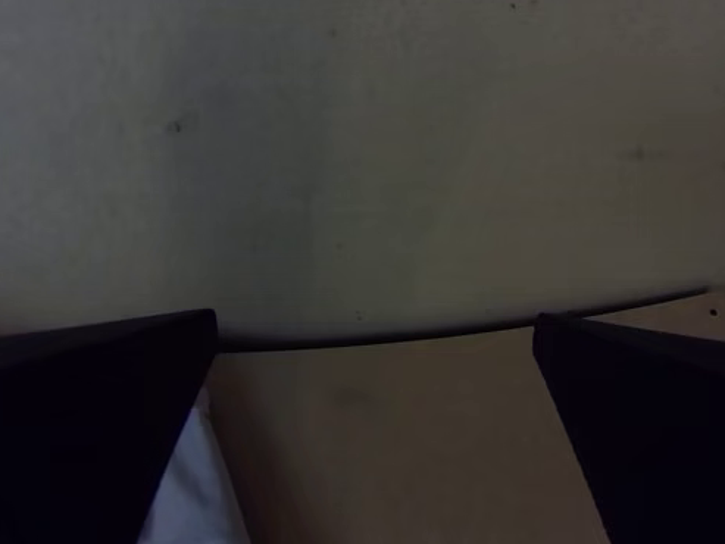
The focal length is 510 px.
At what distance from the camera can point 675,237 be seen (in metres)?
0.317

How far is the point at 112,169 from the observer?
26.0cm

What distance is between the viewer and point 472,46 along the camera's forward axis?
21.1 centimetres

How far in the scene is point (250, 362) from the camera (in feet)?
1.192

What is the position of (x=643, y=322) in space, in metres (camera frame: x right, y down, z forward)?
(0.214, 0.046, 0.346)

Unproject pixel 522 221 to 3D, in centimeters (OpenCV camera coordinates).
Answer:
(9.8, -3.0, 29.7)

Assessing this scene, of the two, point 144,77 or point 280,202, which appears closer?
point 144,77

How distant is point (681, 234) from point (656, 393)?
12.35 inches

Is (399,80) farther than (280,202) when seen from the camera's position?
No

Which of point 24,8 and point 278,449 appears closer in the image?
point 24,8

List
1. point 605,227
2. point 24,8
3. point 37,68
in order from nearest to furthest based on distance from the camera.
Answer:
point 24,8, point 37,68, point 605,227

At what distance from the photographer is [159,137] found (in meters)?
0.246

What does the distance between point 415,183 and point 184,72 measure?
0.444 ft

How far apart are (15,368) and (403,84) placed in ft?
0.695

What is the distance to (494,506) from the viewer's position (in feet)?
0.928

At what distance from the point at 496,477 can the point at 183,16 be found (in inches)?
12.22

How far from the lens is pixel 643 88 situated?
8.94 inches

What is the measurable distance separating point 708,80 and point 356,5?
0.200 m

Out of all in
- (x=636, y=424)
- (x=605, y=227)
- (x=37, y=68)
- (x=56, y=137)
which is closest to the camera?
(x=636, y=424)

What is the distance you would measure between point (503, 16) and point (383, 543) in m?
0.295

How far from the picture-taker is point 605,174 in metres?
0.271

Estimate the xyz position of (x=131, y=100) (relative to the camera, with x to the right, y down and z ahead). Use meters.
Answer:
(-0.119, -0.084, 0.228)

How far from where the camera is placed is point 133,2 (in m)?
0.188
